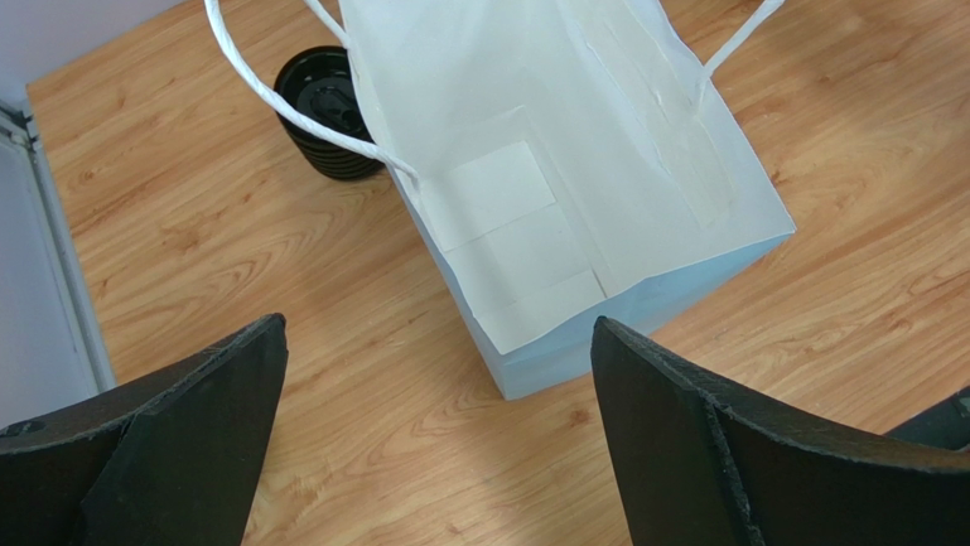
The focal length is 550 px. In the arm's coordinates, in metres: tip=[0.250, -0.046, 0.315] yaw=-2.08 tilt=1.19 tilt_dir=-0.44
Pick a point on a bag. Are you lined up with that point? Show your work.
Bag: at (493, 151)
Where the gripper would land if it went straight down: (496, 402)
Offset right in the image ≈ 0.001 m
Offset up in the image ≈ 0.223 m
Image right, in the arm's axes = (cos(yaw), sin(yaw)) = (cos(-2.08), sin(-2.08)) = (-0.487, -0.873)
Image up, in the arm's axes = (-sin(yaw), cos(yaw)) = (0.873, -0.487)
Move = offset right · image right + offset up · image up = 0.001 · (-0.487, -0.873) + 0.223 · (0.873, -0.487) = (0.194, -0.109) m
Goal = tip + move = (0.250, -0.046) + (0.194, -0.109) = (0.444, -0.155) m
Length of the move = √(0.194² + (-0.109)²) = 0.223 m
Lined up (within 0.02 m)? 0.223 ≥ 0.02, so no
